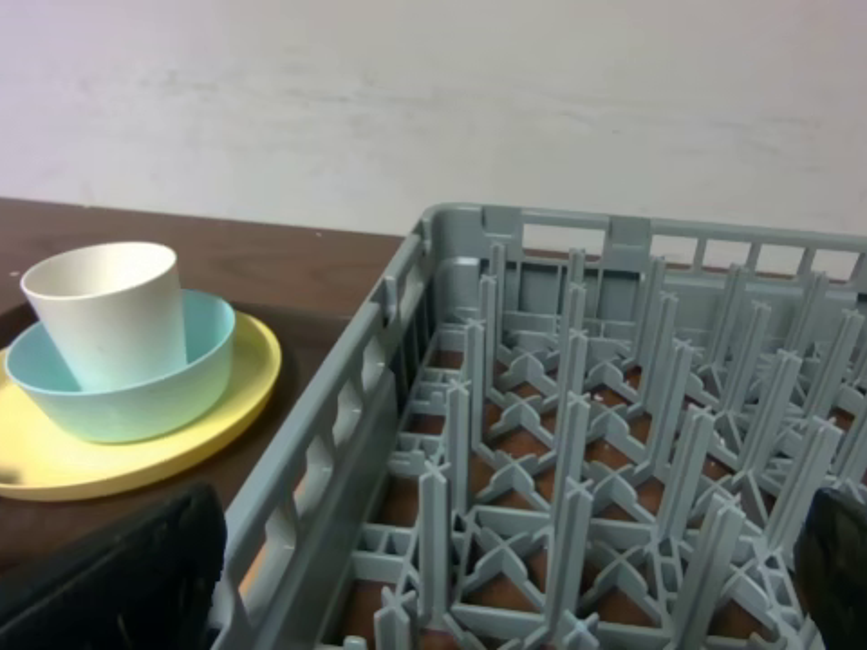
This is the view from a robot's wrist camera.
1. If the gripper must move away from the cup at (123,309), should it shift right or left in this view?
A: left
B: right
B: right
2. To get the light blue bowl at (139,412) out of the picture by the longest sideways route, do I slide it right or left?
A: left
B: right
B: right
